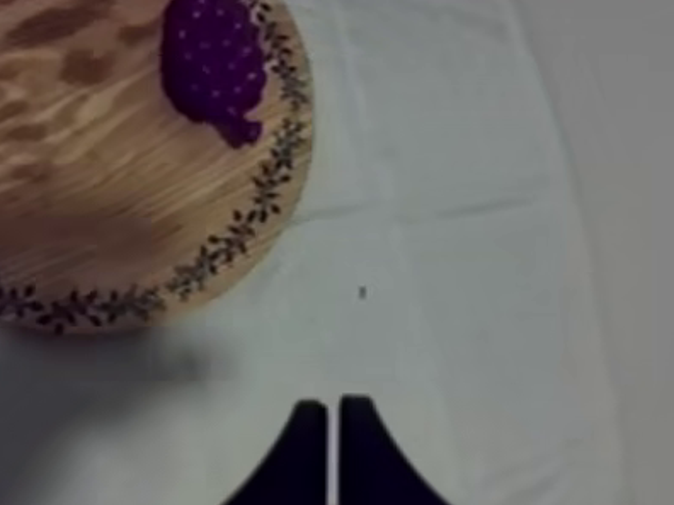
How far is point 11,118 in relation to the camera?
1.180ft

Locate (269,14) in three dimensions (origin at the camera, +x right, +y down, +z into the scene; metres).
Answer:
(-0.048, -0.169, 0.446)

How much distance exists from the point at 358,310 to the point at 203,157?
147 mm

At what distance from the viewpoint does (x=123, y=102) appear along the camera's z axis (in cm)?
39.4

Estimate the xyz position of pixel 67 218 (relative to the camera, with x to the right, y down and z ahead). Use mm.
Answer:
(-159, -21, 368)

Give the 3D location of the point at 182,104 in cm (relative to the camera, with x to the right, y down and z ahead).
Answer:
(-9.7, -9.3, 40.2)

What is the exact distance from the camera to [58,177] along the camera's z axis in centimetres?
36.9

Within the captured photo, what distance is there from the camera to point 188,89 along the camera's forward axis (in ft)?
1.27

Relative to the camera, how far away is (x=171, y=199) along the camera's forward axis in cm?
40.0

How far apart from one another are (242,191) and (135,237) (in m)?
0.07

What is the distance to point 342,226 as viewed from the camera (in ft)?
1.50

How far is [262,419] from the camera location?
1.349 feet

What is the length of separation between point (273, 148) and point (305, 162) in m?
0.02

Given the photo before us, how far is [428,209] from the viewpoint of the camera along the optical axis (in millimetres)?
492

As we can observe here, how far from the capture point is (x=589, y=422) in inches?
21.66

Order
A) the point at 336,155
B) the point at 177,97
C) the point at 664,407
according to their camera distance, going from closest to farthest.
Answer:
the point at 177,97 < the point at 336,155 < the point at 664,407

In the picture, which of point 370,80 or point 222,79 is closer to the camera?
point 222,79

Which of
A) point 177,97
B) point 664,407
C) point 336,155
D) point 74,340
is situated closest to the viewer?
point 74,340

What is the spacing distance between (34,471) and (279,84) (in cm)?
29.4

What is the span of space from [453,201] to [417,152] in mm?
48

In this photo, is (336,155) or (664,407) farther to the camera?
(664,407)

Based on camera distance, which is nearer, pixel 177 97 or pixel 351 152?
pixel 177 97

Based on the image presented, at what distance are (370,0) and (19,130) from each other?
0.28 meters
